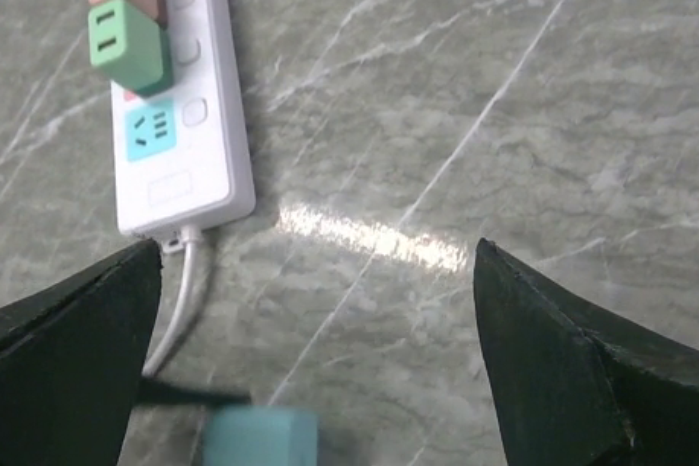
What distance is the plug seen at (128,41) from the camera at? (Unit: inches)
12.8 in
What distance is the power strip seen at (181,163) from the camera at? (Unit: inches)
13.4 in
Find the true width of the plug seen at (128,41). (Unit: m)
0.057 m
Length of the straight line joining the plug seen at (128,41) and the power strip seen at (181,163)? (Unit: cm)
7.2 cm
